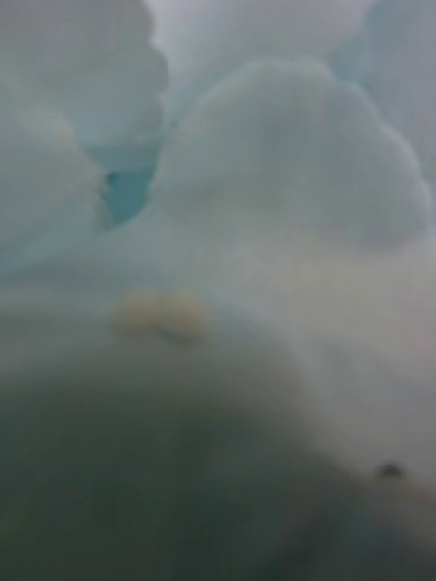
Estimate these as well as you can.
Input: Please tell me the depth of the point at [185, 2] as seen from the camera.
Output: It's about 0.084 meters away.
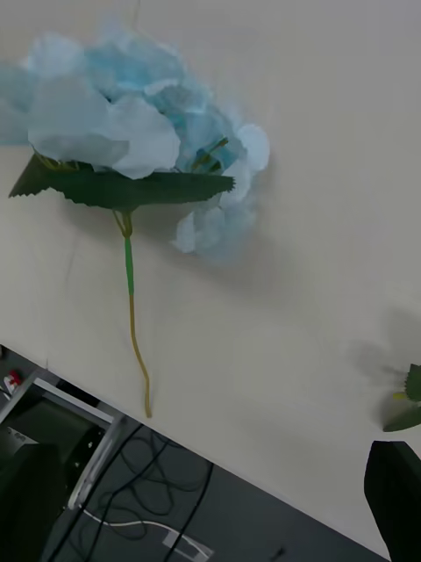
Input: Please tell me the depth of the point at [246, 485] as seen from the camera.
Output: It's about 1.370 meters away.
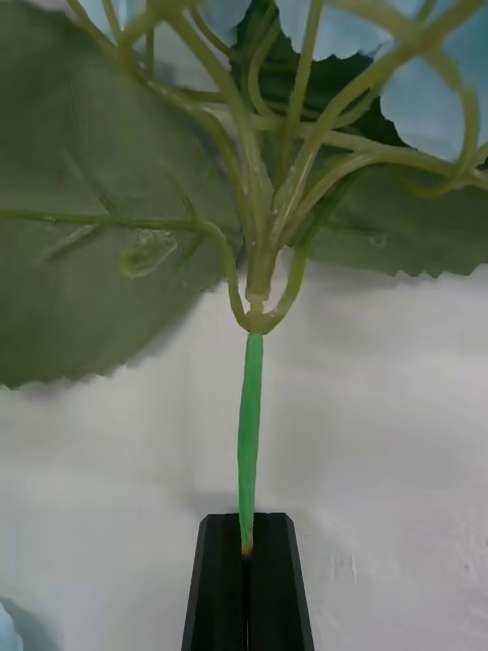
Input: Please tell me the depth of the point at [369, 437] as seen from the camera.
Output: It's about 0.103 meters away.
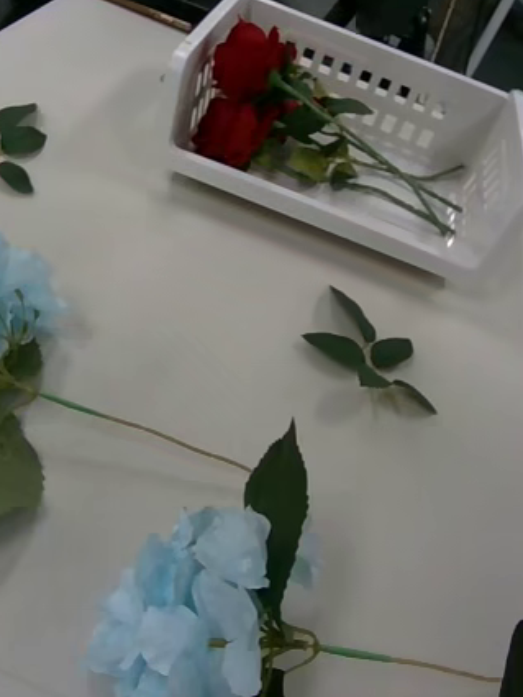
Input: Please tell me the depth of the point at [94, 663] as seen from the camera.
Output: It's about 0.331 meters away.
